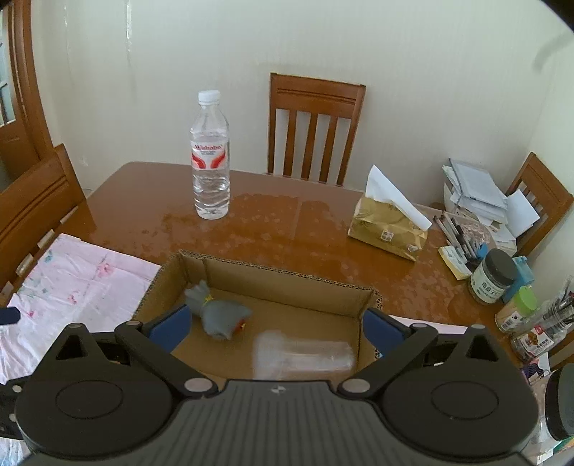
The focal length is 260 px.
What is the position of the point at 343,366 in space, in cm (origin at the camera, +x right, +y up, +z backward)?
(7.6, -13.9, -28.1)

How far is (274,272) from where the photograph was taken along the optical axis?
30.3cm

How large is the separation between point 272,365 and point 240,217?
27.7 cm

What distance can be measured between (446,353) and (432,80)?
1.191 metres

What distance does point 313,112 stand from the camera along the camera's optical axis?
0.986 meters

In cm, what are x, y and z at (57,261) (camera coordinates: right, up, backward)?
(-40.0, -2.8, -36.4)

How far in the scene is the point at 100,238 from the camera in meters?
0.418

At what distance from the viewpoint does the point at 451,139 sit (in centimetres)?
96.7

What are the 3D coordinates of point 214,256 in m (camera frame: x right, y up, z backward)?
(-0.098, -0.015, -0.410)

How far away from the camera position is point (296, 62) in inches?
35.54

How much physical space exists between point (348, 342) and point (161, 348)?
0.907ft

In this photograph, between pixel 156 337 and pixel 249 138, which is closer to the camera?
pixel 156 337

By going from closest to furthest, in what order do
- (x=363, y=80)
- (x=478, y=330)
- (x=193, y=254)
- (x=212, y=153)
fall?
(x=478, y=330) < (x=193, y=254) < (x=212, y=153) < (x=363, y=80)

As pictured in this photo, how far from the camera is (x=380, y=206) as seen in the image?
423mm

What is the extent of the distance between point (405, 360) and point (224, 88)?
4.061 feet

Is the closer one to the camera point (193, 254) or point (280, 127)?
point (193, 254)

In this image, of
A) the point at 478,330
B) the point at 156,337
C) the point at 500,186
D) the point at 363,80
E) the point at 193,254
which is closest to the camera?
the point at 478,330

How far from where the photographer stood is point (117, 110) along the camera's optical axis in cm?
114.4

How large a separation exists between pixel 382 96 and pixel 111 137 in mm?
1468

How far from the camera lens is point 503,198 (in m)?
0.829

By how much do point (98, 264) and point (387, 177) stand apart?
3.974 ft

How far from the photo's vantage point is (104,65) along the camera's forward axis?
94.6cm

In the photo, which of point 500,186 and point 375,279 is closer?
point 375,279
